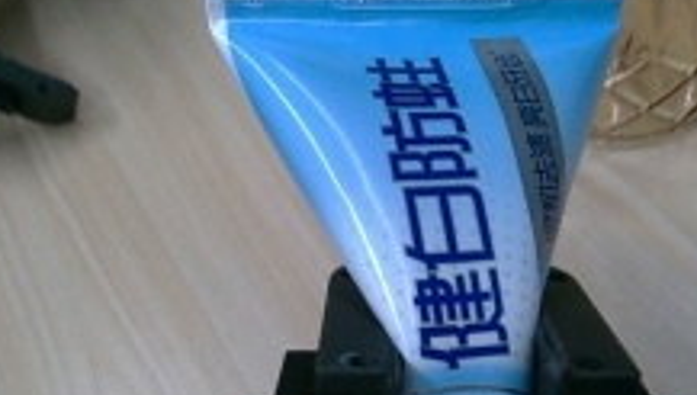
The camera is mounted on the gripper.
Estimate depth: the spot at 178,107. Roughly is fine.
About 0.27 metres.

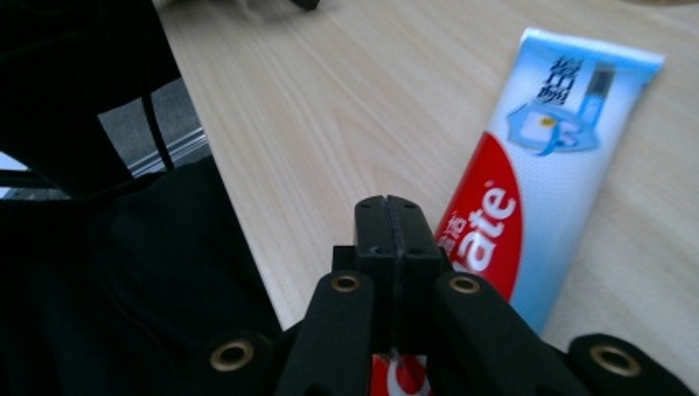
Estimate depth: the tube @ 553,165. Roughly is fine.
About 0.12 metres.

